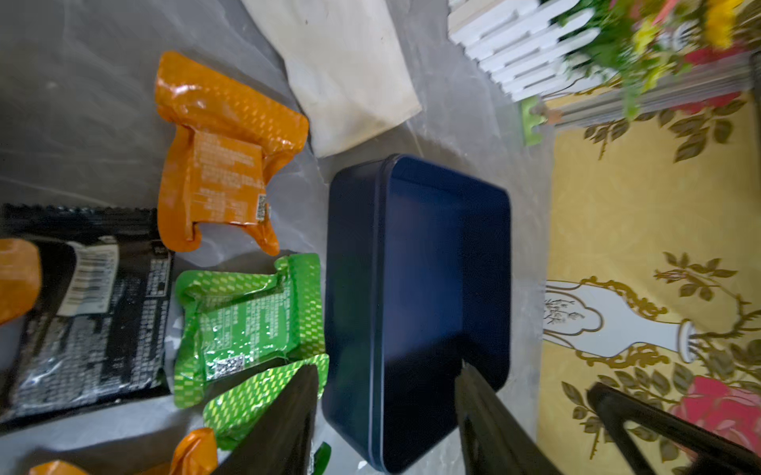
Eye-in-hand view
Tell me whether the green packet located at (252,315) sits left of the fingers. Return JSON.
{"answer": true}
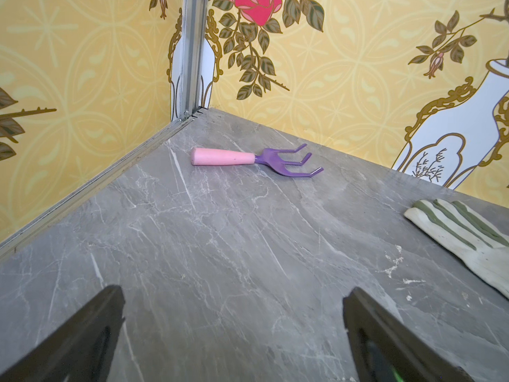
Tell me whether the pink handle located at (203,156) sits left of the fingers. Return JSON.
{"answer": true}
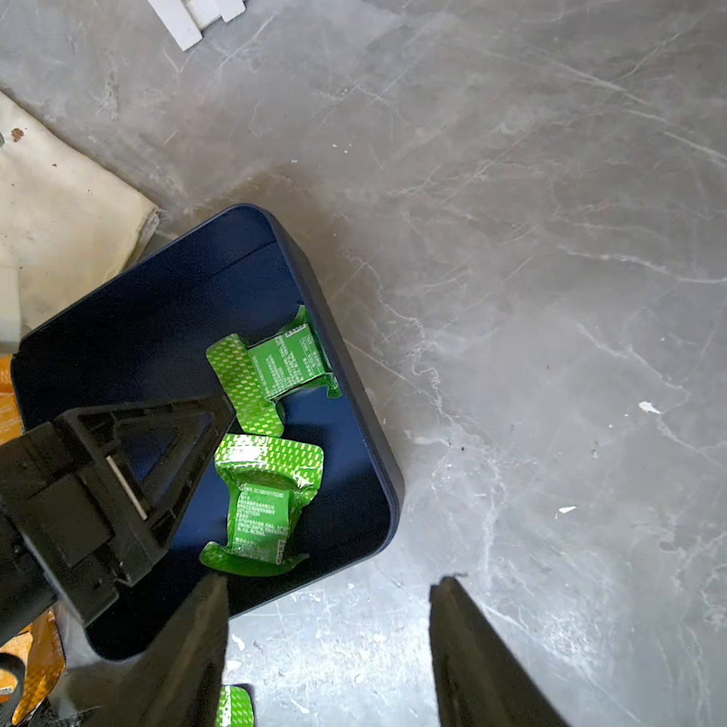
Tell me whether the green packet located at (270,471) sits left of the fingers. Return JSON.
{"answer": true}
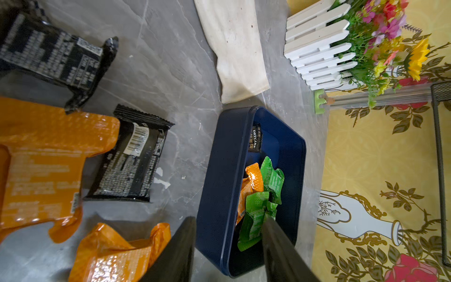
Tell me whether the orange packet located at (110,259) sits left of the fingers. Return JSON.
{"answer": true}
